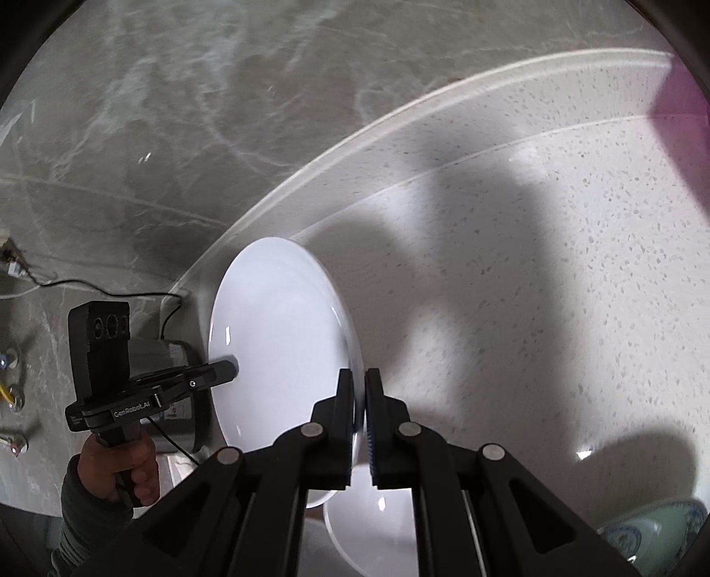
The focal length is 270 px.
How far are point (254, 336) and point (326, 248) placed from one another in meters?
0.109

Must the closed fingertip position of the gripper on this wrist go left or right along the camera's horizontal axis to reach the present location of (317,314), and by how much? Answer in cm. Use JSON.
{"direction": "left", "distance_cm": 2.4}

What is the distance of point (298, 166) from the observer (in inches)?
7.94

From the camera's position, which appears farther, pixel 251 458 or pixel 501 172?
pixel 501 172

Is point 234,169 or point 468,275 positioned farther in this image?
point 234,169

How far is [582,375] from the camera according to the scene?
11.0 cm

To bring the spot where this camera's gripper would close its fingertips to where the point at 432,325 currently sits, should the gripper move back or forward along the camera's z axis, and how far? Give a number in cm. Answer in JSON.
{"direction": "forward", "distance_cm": 4.9}

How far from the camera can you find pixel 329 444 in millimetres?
76

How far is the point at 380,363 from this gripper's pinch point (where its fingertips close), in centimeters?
7.5

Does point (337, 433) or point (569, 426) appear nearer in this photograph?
point (337, 433)

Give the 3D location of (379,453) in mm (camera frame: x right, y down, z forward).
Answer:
(7, 44, 72)

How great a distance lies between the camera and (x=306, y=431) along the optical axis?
7.7cm

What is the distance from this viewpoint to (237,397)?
200 millimetres

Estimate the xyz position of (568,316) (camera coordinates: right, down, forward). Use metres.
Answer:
(0.122, 0.006, 0.121)

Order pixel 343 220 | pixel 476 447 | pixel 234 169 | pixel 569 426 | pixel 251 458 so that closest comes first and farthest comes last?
pixel 251 458 → pixel 569 426 → pixel 476 447 → pixel 234 169 → pixel 343 220

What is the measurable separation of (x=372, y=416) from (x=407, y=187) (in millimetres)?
180

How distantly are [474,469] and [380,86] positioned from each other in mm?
194

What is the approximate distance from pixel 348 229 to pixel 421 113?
0.124 m

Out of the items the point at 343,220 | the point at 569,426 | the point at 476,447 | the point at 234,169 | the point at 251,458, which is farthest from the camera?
the point at 343,220

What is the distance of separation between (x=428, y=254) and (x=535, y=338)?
3.67 inches

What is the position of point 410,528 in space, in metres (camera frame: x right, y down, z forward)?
(0.042, 0.170, 0.153)

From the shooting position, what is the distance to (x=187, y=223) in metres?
0.261

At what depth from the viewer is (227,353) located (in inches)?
8.07

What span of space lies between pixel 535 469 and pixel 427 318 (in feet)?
0.420

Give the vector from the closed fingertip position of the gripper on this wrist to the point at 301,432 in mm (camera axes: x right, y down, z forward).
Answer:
(-18, 3, -53)

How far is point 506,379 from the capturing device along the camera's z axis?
141 mm

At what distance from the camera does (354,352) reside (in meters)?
0.117
